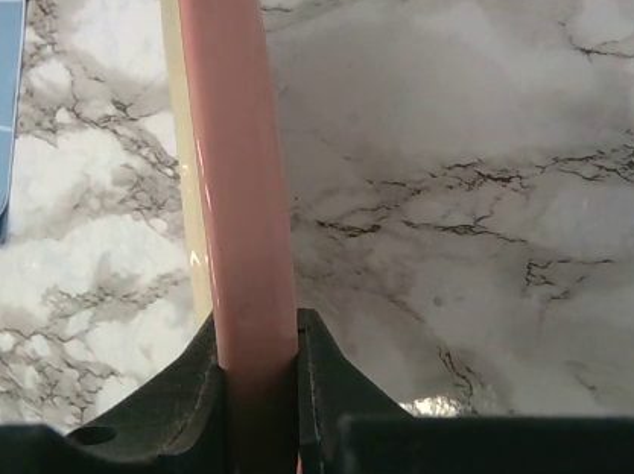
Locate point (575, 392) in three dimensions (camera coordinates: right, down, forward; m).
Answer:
(0.090, 0.054, 0.210)

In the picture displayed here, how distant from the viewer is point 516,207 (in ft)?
0.72

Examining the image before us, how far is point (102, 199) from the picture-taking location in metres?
0.34

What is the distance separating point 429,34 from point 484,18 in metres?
0.02

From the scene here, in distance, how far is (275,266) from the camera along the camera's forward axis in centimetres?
10.4

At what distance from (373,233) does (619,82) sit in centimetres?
10.4

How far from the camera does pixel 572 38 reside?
0.21 metres

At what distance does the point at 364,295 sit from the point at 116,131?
0.17 m

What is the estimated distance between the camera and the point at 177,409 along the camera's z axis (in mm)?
84

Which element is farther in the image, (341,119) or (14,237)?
(14,237)

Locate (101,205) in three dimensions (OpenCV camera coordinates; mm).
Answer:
(-125, -18, 340)

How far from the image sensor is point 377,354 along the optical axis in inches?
9.84

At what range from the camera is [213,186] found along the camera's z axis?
0.329 ft

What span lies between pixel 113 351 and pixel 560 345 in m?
0.24

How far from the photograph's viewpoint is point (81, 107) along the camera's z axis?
1.137 ft

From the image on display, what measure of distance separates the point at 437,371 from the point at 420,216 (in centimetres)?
6.1

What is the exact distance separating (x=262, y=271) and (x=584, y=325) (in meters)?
0.15

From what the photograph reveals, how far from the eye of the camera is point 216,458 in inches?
3.51

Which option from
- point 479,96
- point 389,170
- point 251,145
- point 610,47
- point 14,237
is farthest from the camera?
point 14,237

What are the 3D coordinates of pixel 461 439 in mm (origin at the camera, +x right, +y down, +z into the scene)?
(8, 11, 34)

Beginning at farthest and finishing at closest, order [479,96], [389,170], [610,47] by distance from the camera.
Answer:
[389,170]
[479,96]
[610,47]

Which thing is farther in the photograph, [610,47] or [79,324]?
[79,324]

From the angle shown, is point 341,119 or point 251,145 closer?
point 251,145
